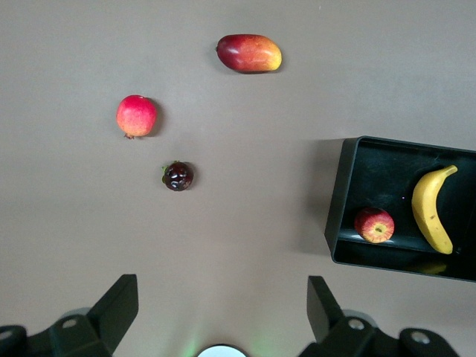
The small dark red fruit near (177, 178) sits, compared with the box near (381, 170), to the left in the photo.
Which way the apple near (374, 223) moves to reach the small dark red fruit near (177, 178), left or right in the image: left.
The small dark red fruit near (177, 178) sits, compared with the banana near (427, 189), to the left in the photo.
